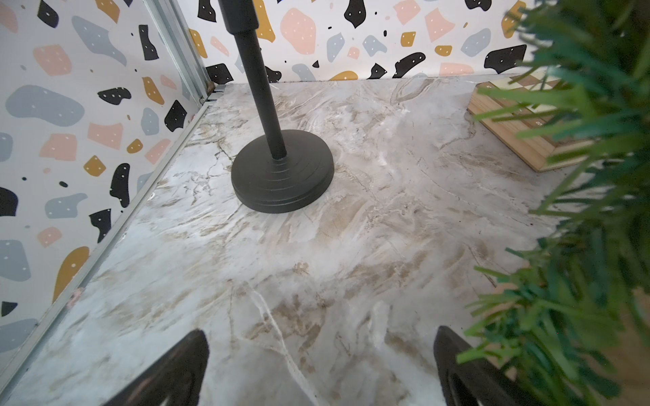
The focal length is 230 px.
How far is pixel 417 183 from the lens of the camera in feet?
0.765

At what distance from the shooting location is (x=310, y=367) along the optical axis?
0.149 m

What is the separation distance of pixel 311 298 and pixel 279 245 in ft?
0.179

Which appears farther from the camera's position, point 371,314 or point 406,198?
point 406,198

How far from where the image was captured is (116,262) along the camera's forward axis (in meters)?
0.212

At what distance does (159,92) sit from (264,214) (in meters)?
0.302

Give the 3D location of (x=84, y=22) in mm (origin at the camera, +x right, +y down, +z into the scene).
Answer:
(-276, -207, 266)

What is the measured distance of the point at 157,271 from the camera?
0.202 meters

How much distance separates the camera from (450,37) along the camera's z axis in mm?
360

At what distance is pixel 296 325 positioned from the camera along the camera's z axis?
165 mm

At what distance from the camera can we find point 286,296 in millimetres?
178

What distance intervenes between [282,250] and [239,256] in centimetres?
3.9

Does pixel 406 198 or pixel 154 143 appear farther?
pixel 154 143

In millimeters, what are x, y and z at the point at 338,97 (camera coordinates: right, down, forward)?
(27, -165, 352)

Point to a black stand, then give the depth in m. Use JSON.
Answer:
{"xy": [281, 172], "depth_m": 0.240}

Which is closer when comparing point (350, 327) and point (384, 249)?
point (350, 327)

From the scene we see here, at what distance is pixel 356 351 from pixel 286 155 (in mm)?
188

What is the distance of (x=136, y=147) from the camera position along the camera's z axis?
1.082 ft
